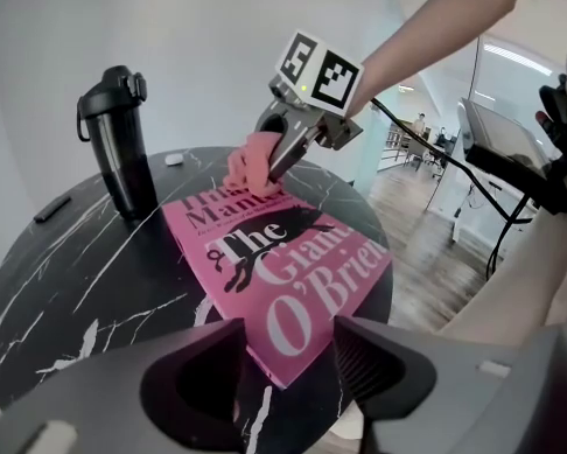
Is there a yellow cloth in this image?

no

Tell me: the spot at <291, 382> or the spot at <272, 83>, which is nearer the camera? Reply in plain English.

Going with the spot at <291, 382>.

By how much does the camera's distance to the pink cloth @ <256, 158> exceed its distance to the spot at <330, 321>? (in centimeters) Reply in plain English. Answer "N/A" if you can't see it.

By about 10.8 centimeters.

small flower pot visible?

no

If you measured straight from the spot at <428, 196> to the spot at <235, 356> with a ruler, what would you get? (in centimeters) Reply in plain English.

I get 290.9 centimeters.

